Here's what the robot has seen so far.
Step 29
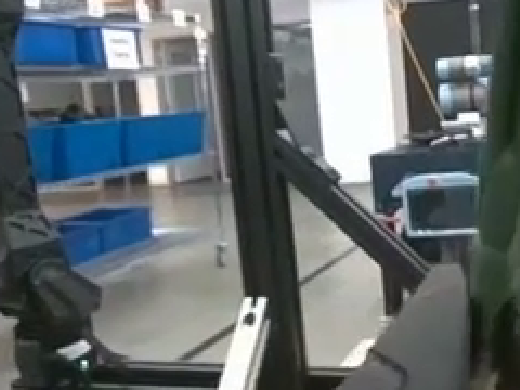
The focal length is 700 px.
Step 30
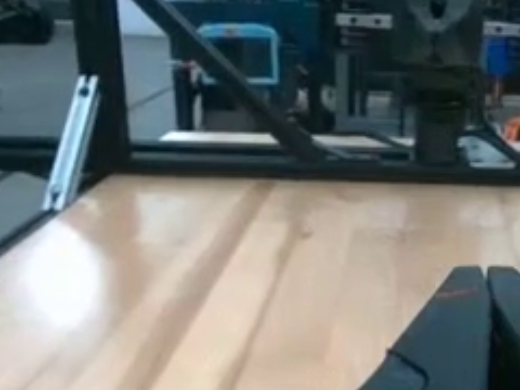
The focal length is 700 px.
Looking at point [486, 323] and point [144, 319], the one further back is point [144, 319].
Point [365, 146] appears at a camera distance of 3 feet.
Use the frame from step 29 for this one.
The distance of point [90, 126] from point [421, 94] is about 7 feet.
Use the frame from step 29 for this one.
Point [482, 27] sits 14 feet from the camera.
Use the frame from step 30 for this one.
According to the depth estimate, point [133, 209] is 2 feet from the camera.
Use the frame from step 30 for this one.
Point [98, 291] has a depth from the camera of 2 feet.
